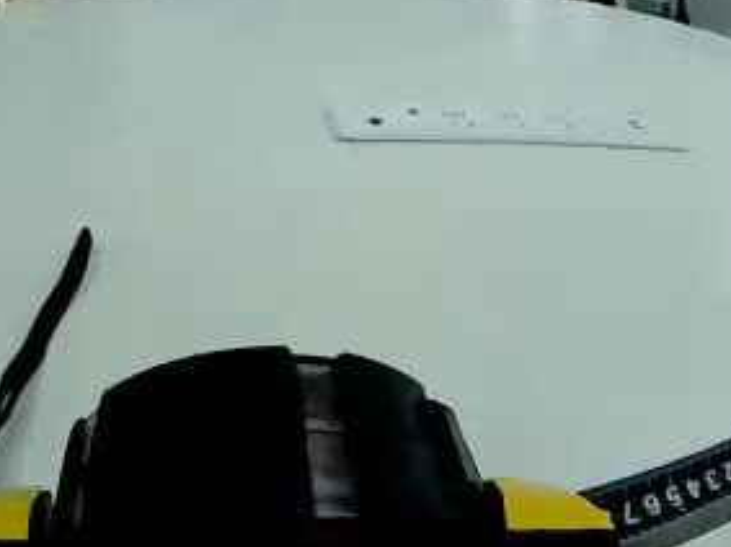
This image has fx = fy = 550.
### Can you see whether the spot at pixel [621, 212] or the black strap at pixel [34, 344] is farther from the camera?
The spot at pixel [621, 212]

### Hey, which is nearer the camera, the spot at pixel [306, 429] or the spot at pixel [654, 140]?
The spot at pixel [306, 429]

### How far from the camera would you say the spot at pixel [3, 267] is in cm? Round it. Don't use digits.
Twenty-one centimetres

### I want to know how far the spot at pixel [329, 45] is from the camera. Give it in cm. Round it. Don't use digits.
Forty-nine centimetres

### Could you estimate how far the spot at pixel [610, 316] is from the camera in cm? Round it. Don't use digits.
Twenty-three centimetres

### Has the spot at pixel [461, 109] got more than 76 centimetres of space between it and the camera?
No

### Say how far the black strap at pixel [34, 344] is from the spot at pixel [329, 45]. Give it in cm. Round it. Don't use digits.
Forty centimetres

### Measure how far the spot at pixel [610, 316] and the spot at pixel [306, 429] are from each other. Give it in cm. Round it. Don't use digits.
Nineteen centimetres

